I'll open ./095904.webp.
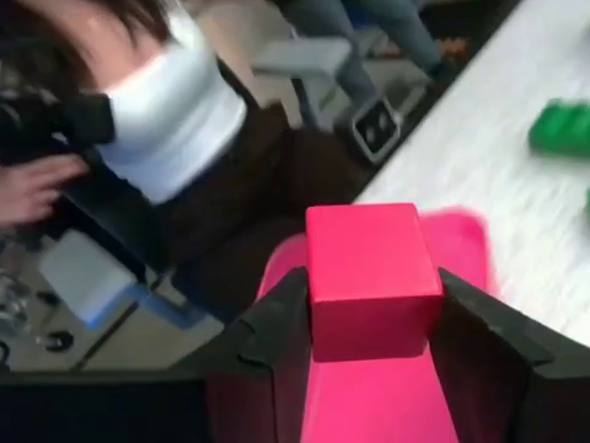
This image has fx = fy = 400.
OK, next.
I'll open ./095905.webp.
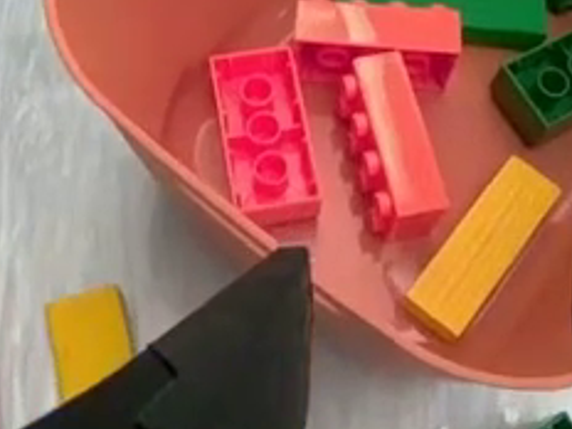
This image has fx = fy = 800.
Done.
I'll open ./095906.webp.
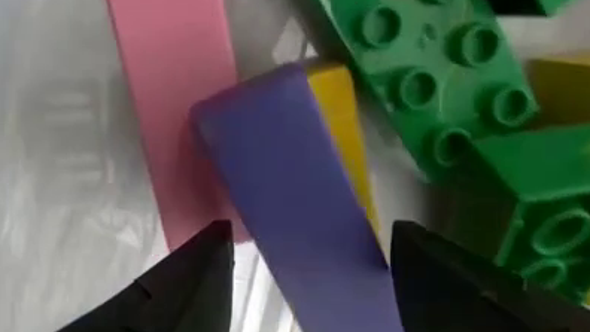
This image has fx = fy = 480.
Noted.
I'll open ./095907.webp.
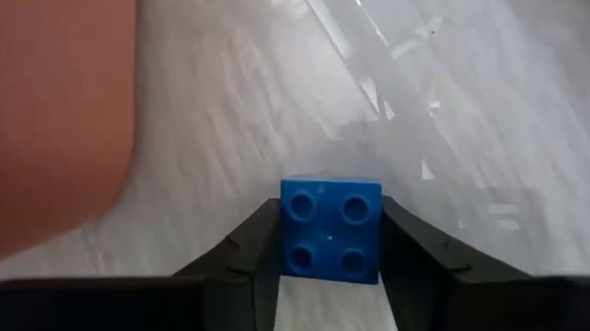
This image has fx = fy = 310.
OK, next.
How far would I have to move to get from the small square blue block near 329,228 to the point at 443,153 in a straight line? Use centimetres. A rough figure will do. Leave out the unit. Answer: 5
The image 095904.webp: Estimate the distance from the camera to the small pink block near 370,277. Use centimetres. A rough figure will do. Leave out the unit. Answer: 9
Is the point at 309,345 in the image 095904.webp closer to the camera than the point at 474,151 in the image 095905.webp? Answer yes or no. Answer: yes
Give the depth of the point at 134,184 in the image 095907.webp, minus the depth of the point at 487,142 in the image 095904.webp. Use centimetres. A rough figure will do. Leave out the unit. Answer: -17
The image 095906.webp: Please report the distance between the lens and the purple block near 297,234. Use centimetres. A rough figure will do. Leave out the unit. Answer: 11
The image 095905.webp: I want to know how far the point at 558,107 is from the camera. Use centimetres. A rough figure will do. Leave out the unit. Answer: 32
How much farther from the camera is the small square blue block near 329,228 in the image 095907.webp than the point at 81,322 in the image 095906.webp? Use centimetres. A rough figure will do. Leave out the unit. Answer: 3
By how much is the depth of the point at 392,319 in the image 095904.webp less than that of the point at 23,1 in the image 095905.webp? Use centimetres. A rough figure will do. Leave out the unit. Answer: 25
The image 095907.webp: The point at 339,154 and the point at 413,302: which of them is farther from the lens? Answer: point at 339,154
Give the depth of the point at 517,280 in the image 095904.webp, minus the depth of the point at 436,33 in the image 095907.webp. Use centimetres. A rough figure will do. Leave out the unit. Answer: 12
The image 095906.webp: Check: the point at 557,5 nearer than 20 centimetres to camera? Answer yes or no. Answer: yes
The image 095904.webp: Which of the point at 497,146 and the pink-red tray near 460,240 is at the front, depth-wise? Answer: pink-red tray near 460,240
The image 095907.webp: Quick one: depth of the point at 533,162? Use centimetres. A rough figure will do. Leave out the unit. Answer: 10
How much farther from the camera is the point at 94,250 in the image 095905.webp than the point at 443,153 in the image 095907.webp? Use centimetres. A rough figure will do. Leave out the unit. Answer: 20
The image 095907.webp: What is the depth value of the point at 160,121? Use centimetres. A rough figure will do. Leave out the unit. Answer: 13
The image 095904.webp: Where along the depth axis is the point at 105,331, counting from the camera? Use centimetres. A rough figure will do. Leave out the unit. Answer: 175
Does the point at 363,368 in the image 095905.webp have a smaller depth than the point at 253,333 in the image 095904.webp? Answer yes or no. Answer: no
